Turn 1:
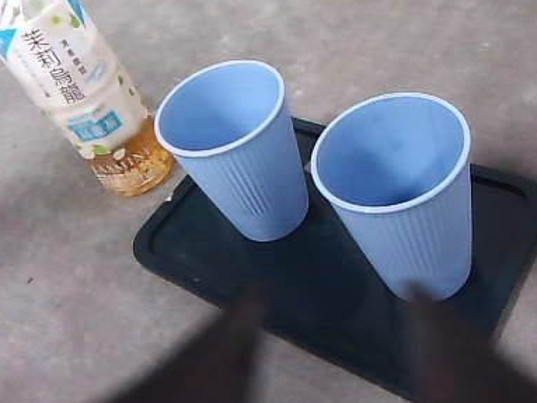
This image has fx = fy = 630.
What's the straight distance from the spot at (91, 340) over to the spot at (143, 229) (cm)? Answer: 8.6 cm.
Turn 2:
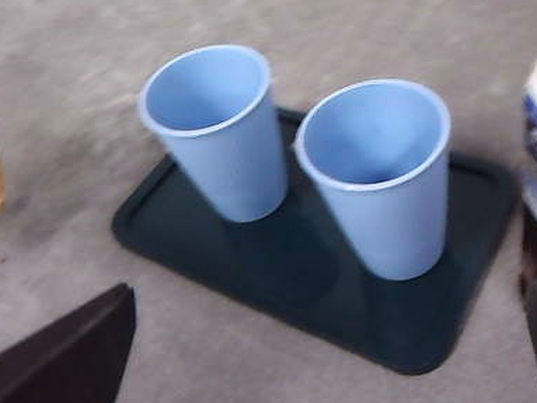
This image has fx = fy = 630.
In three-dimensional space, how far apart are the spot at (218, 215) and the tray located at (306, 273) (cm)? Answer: 8.7 cm.
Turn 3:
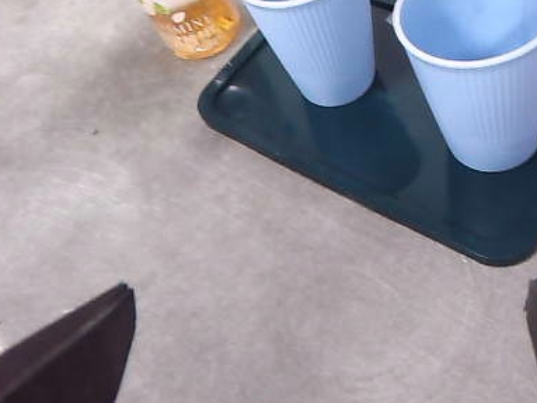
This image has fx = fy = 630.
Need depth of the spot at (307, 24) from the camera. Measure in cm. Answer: 35.7 cm.
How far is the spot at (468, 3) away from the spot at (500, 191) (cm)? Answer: 10.9 cm.
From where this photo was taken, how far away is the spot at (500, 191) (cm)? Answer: 35.8 cm.
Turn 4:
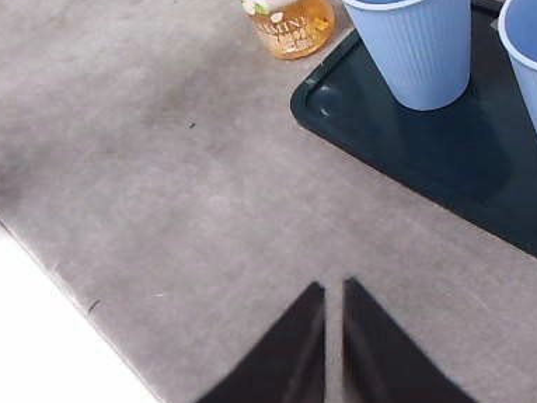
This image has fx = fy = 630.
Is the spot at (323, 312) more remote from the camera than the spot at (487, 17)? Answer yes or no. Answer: No.
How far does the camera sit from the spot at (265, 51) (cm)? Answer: 52.6 cm.
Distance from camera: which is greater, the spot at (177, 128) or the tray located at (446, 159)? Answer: The spot at (177, 128).
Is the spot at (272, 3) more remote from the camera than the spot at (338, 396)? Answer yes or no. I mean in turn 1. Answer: Yes.
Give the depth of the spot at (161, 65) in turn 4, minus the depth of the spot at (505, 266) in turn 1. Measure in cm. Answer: 19.9 cm.
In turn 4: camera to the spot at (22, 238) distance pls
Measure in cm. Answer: 51.3 cm.
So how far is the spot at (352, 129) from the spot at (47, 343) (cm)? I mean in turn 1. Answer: 26.1 cm.
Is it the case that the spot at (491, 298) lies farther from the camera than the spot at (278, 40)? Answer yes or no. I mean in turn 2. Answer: No.
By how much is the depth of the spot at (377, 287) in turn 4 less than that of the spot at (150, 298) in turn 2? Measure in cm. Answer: 7.1 cm.
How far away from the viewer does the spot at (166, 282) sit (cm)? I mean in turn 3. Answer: 40.6 cm.
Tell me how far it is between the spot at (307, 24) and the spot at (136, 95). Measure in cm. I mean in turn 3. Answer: 19.5 cm.
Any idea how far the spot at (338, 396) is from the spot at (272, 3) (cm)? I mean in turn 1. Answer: 41.9 cm.
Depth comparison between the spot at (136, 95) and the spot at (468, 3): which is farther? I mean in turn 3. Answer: The spot at (136, 95).
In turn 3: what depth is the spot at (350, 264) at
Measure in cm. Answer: 37.0 cm.
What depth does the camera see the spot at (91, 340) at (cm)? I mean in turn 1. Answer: 44.5 cm.
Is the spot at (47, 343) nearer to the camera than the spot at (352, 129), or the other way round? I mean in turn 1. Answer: The spot at (352, 129).
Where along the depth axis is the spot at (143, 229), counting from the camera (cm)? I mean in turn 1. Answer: 48.7 cm.
